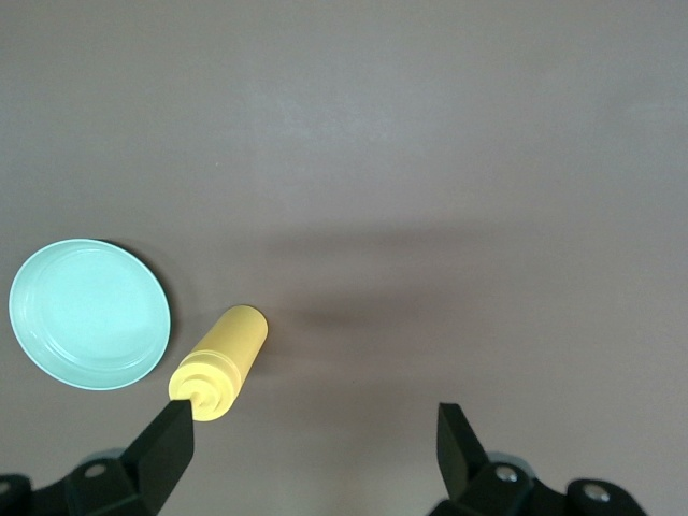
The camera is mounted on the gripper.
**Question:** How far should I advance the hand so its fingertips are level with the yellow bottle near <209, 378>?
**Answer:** 20.7 centimetres.

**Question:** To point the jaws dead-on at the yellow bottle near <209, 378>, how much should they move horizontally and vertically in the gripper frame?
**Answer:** Left: 11.2 centimetres, down: 7.3 centimetres.

